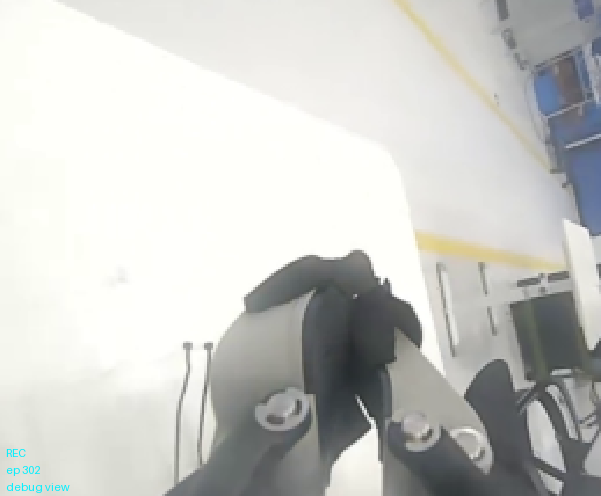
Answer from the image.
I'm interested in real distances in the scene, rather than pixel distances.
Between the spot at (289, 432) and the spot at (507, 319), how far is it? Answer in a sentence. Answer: The distance separating the spot at (507, 319) and the spot at (289, 432) is roughly 3.349 m.
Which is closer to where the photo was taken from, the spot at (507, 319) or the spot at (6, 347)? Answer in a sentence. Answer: Out of the spot at (507, 319) and the spot at (6, 347), closest to the camera is the spot at (6, 347).
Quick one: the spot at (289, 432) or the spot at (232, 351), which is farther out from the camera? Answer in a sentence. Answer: Of the spot at (232, 351) and the spot at (289, 432), the one farther from the camera is the spot at (232, 351).
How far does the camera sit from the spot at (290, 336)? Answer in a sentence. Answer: Measured from the camera, the spot at (290, 336) is 0.109 m away.
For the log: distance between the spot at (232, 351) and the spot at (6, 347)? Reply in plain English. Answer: Straight-line distance, the spot at (232, 351) to the spot at (6, 347): 0.207 m.
